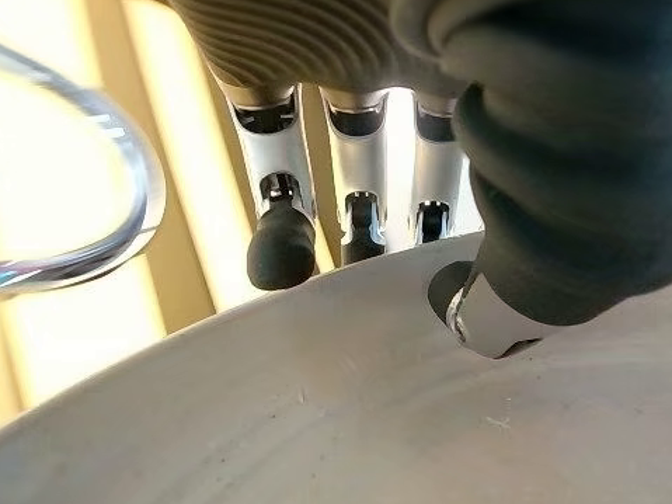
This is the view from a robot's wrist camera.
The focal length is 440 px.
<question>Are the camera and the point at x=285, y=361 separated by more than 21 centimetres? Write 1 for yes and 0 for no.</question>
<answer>0</answer>
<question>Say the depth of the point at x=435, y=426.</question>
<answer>~11.0 centimetres</answer>
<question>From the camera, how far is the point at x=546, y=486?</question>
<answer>~9.7 centimetres</answer>
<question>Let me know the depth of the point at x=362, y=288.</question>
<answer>~12.2 centimetres</answer>
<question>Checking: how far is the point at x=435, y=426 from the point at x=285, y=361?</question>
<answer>~4.3 centimetres</answer>
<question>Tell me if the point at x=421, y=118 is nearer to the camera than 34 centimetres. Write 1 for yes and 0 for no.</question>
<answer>1</answer>
